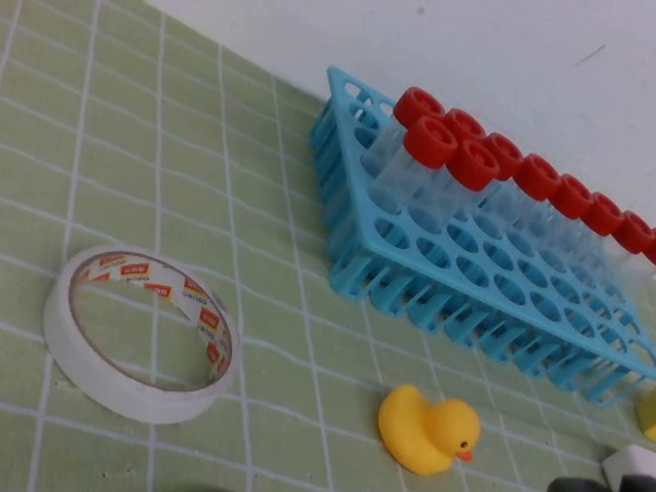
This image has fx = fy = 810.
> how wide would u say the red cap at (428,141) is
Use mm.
31
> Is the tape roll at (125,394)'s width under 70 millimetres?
no
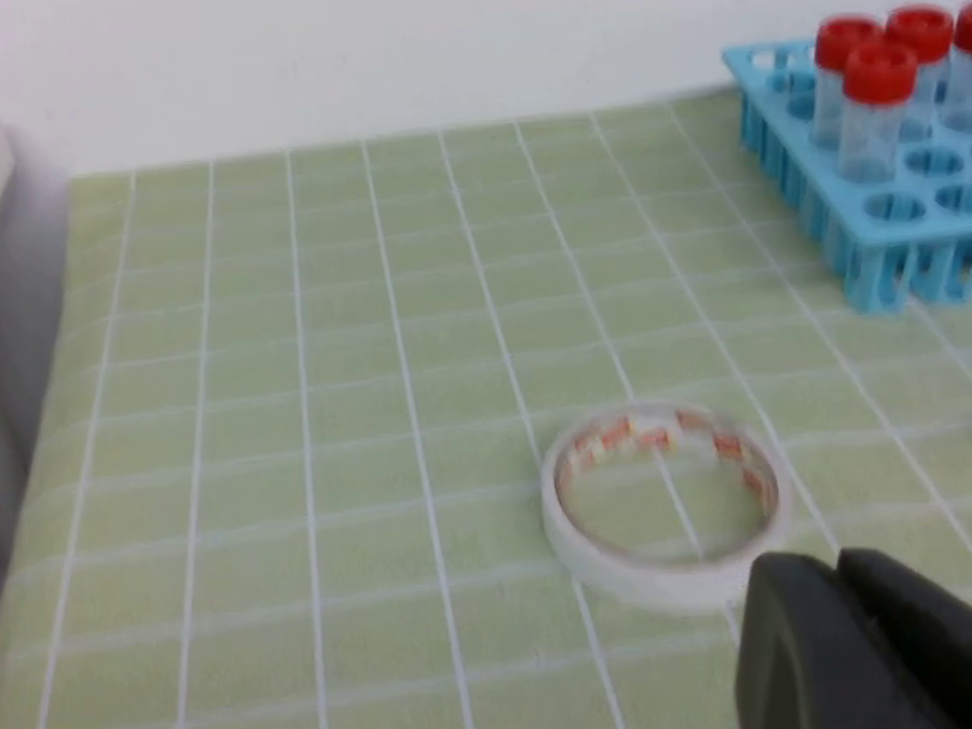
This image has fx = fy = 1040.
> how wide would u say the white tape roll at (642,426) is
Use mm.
96
